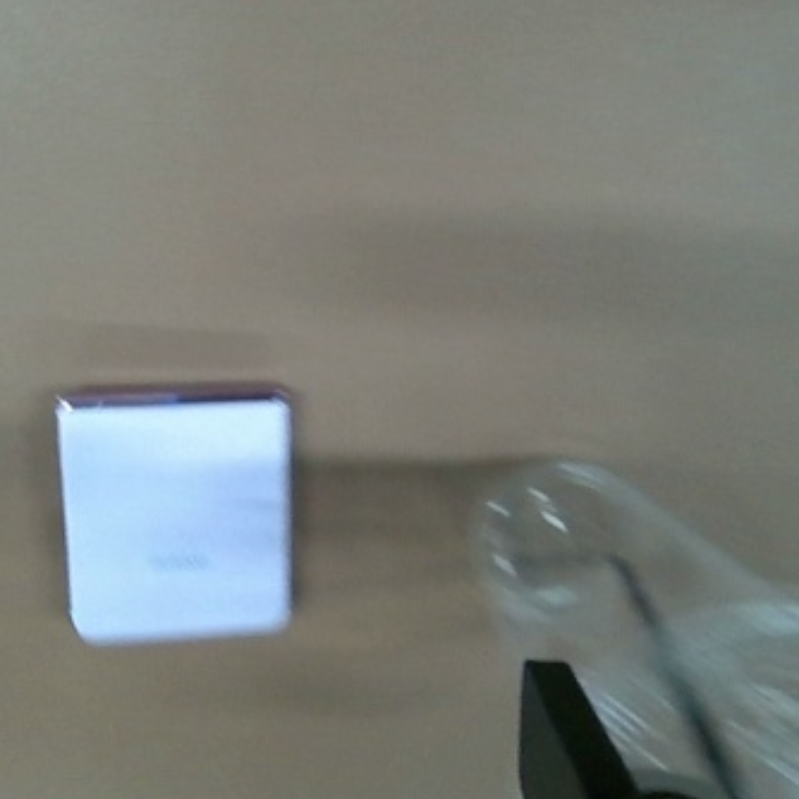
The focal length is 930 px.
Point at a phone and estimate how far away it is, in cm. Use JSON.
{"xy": [173, 472], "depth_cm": 31.5}
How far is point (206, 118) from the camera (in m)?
0.299
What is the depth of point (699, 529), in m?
0.346
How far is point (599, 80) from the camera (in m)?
0.305
